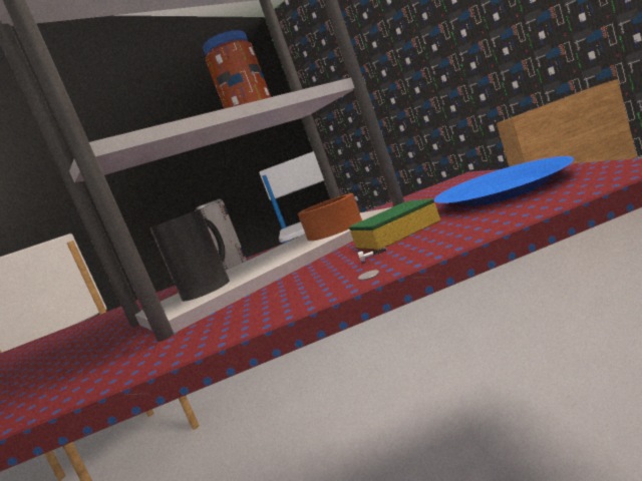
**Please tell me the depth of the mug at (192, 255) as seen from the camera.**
23.6 inches.

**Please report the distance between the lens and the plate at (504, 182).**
27.1 inches.

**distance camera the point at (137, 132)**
20.9 inches.

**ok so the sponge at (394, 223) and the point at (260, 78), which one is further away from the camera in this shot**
The point at (260, 78).

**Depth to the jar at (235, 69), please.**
27.2 inches.

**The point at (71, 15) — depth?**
25.0 inches.

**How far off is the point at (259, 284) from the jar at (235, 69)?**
13.4 inches.

